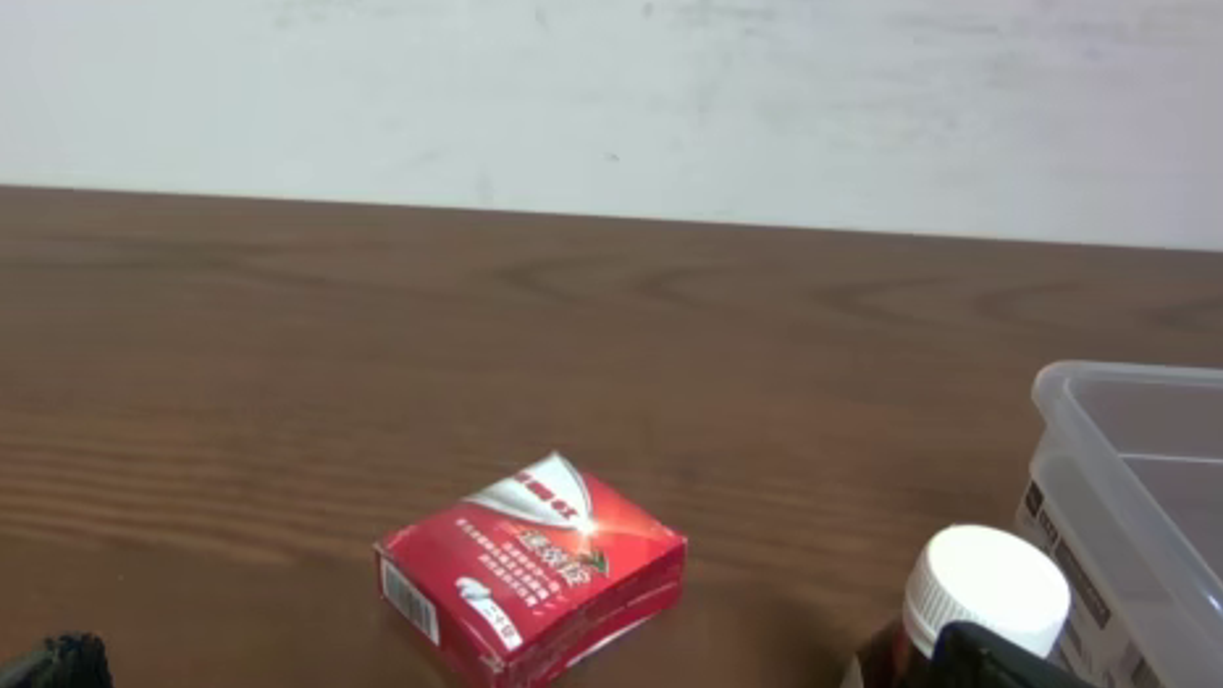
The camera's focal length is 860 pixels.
To end up at the white cap at (985, 581), should the small red box at (531, 573) be nudged left or right?
Answer:
Right.
The small red box at (531, 573) stays put while the white cap at (985, 581) is moved to it. Is that move closer to the camera or farther from the camera?
Answer:
Farther.
In this gripper camera view, is the small red box at (531, 573) too wide to fit between fingers that open to 5.3 inches? Answer yes or no.
Answer:
No.
